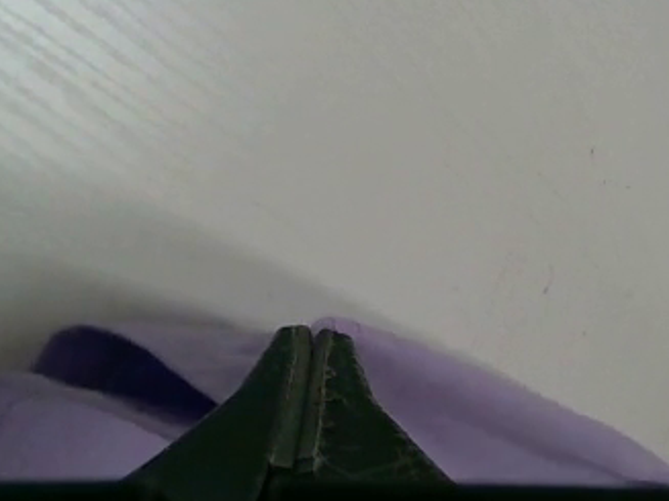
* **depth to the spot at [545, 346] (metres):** 0.338
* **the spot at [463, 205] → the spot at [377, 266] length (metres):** 0.044
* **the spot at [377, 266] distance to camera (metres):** 0.262
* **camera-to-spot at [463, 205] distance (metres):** 0.285
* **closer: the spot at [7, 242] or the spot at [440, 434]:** spot at [7, 242]
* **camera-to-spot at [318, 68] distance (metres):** 0.231
